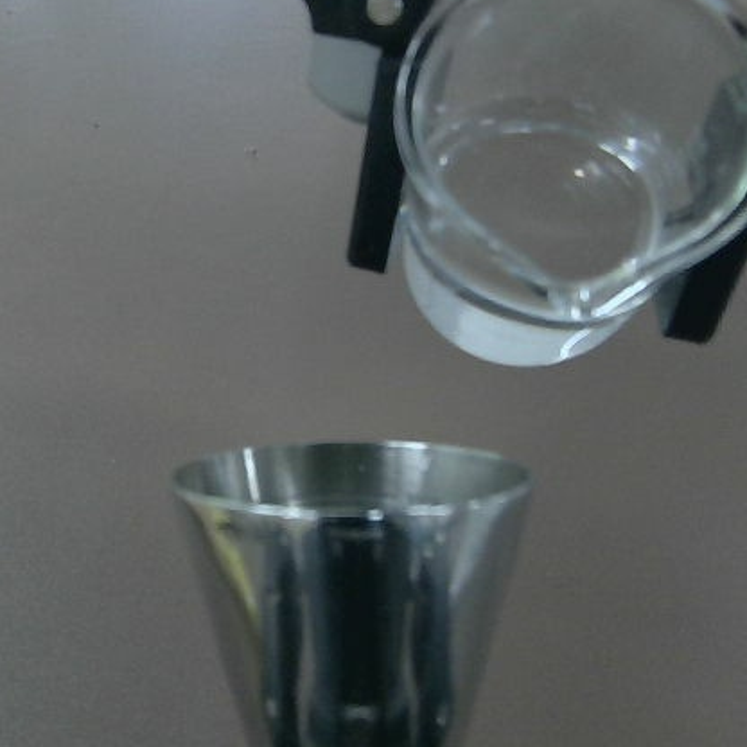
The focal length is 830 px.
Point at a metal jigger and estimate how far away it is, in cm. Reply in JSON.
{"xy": [354, 562], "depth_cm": 9.1}
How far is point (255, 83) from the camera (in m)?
0.519
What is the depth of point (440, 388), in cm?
34.1
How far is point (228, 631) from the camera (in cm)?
10.1
